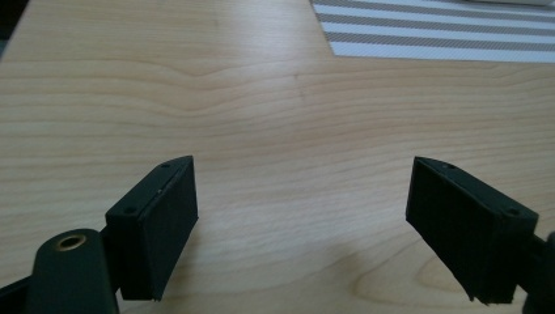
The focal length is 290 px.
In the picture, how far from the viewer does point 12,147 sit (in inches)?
4.55

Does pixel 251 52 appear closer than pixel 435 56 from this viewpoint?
Yes

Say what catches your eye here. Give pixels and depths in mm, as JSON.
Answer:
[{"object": "striped mat", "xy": [444, 33], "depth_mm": 227}]

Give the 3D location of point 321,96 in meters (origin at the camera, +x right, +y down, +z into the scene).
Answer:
(0.025, -0.035, 0.163)

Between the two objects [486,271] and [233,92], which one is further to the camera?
[233,92]

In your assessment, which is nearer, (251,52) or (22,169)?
(22,169)

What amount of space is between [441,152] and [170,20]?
179 mm

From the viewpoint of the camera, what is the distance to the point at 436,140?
159 millimetres

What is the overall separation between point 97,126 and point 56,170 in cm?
2.5

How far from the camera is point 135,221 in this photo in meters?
0.06

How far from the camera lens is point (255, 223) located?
116 mm

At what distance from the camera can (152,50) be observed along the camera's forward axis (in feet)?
0.53

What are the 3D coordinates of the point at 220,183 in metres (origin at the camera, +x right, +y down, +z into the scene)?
(-0.025, 0.011, 0.123)

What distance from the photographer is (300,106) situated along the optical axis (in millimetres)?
155

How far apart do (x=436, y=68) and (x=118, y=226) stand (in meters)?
0.21

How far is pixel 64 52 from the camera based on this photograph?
0.485ft

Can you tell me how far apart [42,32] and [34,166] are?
88 millimetres

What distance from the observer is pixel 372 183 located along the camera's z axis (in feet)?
0.45
